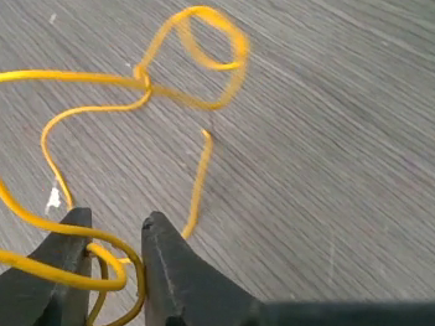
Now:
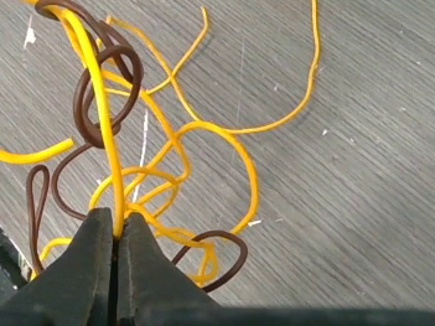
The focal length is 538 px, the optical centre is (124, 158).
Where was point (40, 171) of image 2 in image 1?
out of view
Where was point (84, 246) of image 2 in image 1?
on the gripper
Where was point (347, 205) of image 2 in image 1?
out of view
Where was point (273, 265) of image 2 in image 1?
out of view
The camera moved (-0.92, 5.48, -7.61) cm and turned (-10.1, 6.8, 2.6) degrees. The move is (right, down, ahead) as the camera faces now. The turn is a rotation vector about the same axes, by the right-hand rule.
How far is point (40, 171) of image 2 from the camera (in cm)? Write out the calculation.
Same point in image 1: out of view, so can't triangulate
Depth by eye ≈ 33.4 cm
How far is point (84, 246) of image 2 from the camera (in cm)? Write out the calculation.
Same point in image 1: it moves with the camera, so can't triangulate
Depth by eye ≈ 11.3 cm
